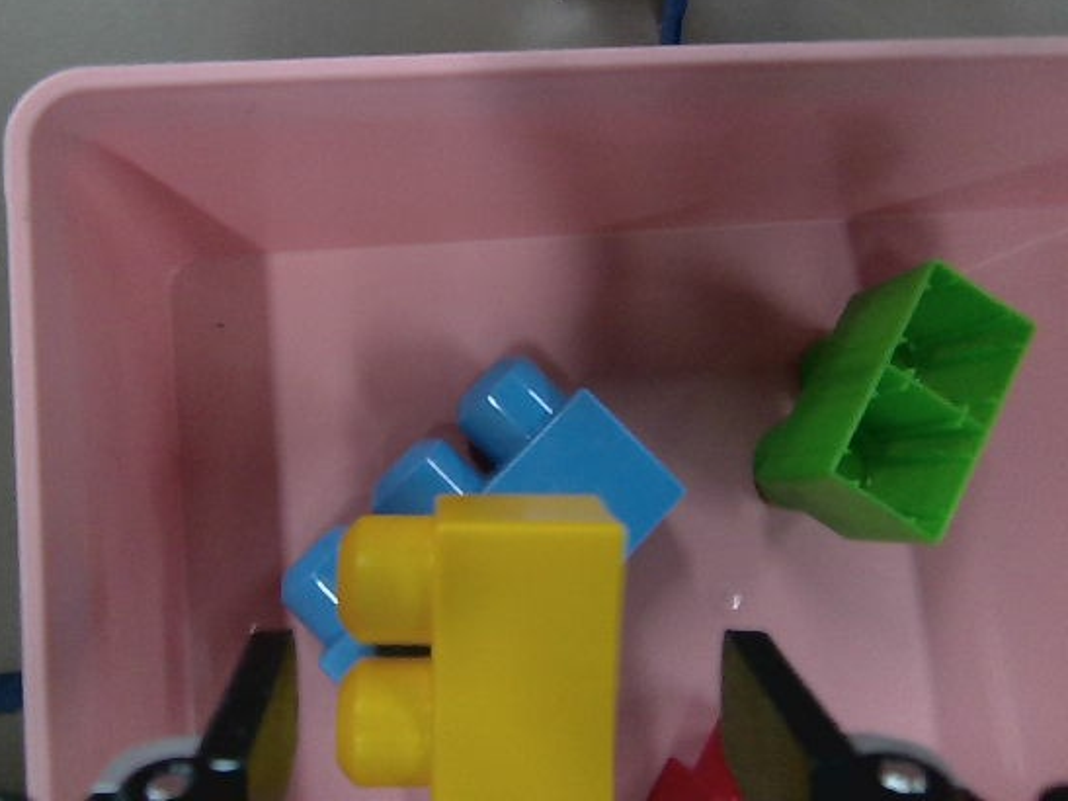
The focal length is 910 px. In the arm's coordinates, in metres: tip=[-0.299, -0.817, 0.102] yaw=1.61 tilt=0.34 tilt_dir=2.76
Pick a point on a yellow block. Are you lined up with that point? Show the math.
Yellow block: at (506, 581)
Going straight down, the gripper lands at: (518, 660)
Error right in the picture ≈ -0.006 m
Error up in the picture ≈ 0.015 m
Picture right, in the arm's axes = (cos(yaw), sin(yaw)) = (cos(1.61), sin(1.61)) = (-0.039, 0.999)
Picture up, in the arm's axes = (-sin(yaw), cos(yaw)) = (-0.999, -0.039)
Move = error right × picture right + error up × picture up = -0.006 × (-0.039, 0.999) + 0.015 × (-0.999, -0.039) = (-0.015, -0.007) m
New position = tip + move = (-0.299, -0.817) + (-0.015, -0.007) = (-0.314, -0.824) m
Distance to move = √((-0.015)² + (-0.007)²) = 0.017 m
Lined up (within 0.02 m)? 0.017 < 0.02, so yes
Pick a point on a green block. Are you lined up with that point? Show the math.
Green block: at (875, 454)
Going straight down, the gripper lands at: (518, 660)
Error right in the picture ≈ 0.113 m
Error up in the picture ≈ 0.041 m
Picture right, in the arm's axes = (cos(yaw), sin(yaw)) = (cos(1.61), sin(1.61)) = (-0.039, 0.999)
Picture up, in the arm's axes = (-sin(yaw), cos(yaw)) = (-0.999, -0.039)
Move = error right × picture right + error up × picture up = 0.113 × (-0.039, 0.999) + 0.041 × (-0.999, -0.039) = (-0.045, 0.111) m
New position = tip + move = (-0.299, -0.817) + (-0.045, 0.111) = (-0.344, -0.706) m
Distance to move = √((-0.045)² + 0.111²) = 0.120 m
Lined up (within 0.02 m)? 0.120 ≥ 0.02, so no
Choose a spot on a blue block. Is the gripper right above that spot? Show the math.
Blue block: at (545, 440)
Going straight down, the gripper lands at: (518, 660)
Error right in the picture ≈ 0.021 m
Error up in the picture ≈ 0.044 m
Picture right, in the arm's axes = (cos(yaw), sin(yaw)) = (cos(1.61), sin(1.61)) = (-0.039, 0.999)
Picture up, in the arm's axes = (-sin(yaw), cos(yaw)) = (-0.999, -0.039)
Move = error right × picture right + error up × picture up = 0.021 × (-0.039, 0.999) + 0.044 × (-0.999, -0.039) = (-0.045, 0.019) m
New position = tip + move = (-0.299, -0.817) + (-0.045, 0.019) = (-0.344, -0.798) m
Distance to move = √((-0.045)² + 0.019²) = 0.049 m
Lined up (within 0.02 m)? 0.049 ≥ 0.02, so no
